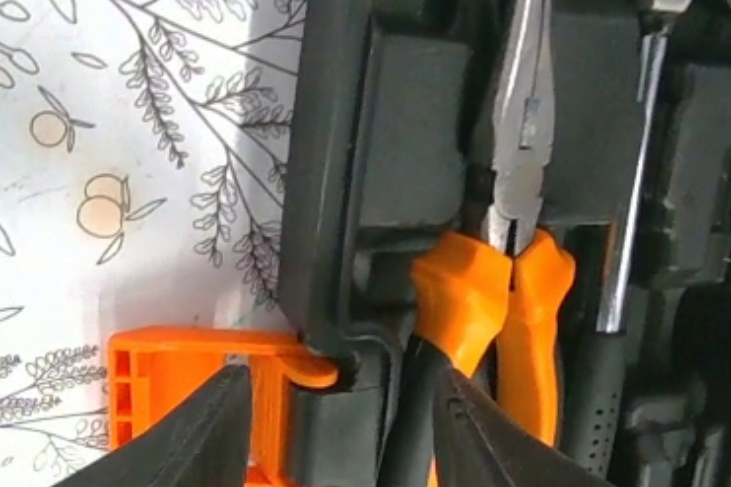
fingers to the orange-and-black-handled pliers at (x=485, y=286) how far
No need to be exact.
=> 4 centimetres
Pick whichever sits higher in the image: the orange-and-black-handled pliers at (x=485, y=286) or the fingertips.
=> the orange-and-black-handled pliers at (x=485, y=286)
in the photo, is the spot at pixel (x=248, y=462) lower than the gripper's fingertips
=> yes
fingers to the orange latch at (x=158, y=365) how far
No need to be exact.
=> 4 centimetres
